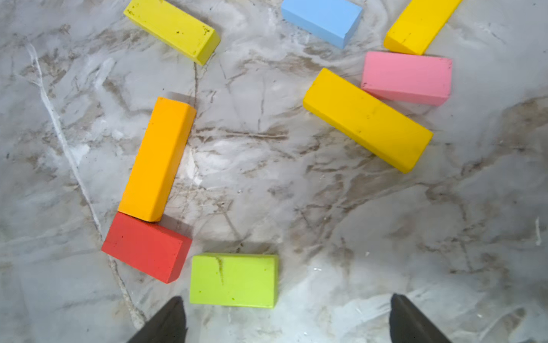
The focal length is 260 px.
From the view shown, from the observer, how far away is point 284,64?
213mm

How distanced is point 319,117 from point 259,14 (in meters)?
0.107

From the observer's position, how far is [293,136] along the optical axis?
0.662 ft

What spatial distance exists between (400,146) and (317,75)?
0.276 feet

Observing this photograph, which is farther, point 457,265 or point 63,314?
point 63,314

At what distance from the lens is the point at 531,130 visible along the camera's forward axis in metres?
0.167

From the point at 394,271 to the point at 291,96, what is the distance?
0.142m

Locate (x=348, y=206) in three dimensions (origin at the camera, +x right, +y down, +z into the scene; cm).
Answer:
(5.5, 2.4, 18.6)

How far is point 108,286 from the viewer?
214mm

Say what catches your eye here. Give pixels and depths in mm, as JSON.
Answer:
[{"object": "blue block", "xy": [321, 12], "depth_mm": 197}, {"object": "green block", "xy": [234, 280], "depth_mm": 180}, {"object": "pink block", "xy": [407, 78], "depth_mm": 175}, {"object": "long amber bar", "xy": [156, 159], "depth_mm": 206}, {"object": "red block", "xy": [145, 246], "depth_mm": 197}]

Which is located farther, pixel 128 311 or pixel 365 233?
pixel 128 311

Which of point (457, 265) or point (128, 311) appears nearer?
point (457, 265)

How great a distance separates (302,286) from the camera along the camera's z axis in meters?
0.184

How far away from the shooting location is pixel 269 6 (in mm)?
225

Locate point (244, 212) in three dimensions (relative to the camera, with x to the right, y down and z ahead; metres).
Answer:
(-0.022, 0.029, 0.201)

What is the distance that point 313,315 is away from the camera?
180mm

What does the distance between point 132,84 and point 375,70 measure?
21.1cm

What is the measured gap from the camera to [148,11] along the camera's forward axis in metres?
0.232
